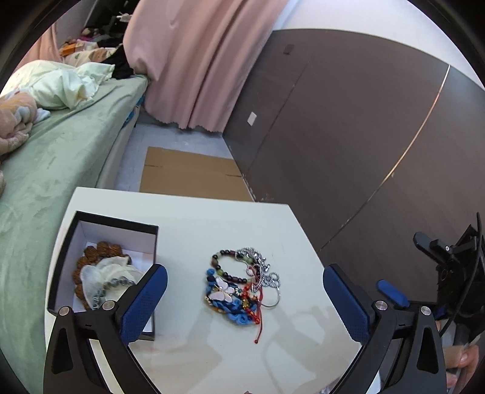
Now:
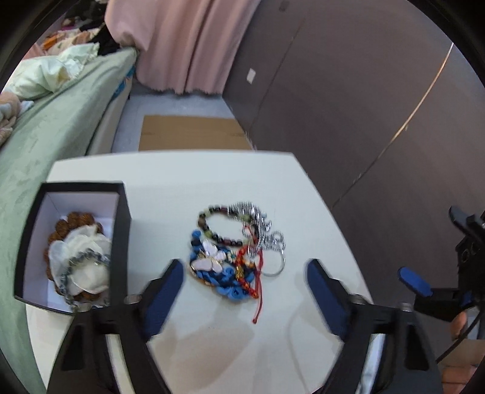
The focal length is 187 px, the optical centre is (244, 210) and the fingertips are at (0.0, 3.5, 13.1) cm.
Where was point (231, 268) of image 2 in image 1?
[238, 300]
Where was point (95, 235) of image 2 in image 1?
[126, 266]
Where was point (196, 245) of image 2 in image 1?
[211, 281]
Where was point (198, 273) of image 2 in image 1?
[214, 302]
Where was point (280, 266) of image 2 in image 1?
[276, 300]
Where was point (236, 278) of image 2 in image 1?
[243, 307]
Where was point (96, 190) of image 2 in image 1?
[132, 228]
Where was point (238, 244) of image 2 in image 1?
[243, 281]
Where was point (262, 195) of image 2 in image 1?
[262, 241]
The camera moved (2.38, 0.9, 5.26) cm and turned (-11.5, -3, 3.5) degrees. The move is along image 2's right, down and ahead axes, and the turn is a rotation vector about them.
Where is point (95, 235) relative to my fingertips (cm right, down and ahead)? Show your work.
Match in image 1: (126, 266)
Lens distortion: too large to triangulate
Depth ≈ 13.5 cm
Right of the camera ≈ -14.2 cm
Down from the camera ≈ 2.4 cm
From the fingertips = (right, down, depth) - fingertips = (-14.2, 2.4, 13.5) - (0.0, 3.5, 13.1) = (-14.2, -1.1, 0.4) cm
Would the fingertips close on that exact spot? no
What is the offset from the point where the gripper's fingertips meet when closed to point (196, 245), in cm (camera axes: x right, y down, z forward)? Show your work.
Match in image 1: (211, 281)
Lens distortion: small
With the camera's turn undone = (211, 281) rotated by (11.5, 3, -3.5) degrees = (226, 242)
Disparity in x = 226 - 196 = 30 px
Pixels from centre = 226 - 244 = -18 px
Depth = (focal length · move right - pixels from centre · move ahead) / disparity = (187 · 2.38 - (-18) · 5.26) / 30 = (445.06 - (-94.68)) / 30 = 539.74 / 30 = 18.0 cm
Right of the camera ≈ -4.7 cm
Down from the camera ≈ 3.5 cm
From the fingertips = (right, down, depth) - fingertips = (-4.7, 3.5, 18.0) - (0.0, 3.5, 13.1) = (-4.7, 0.0, 4.9) cm
Would the fingertips close on that exact spot? no
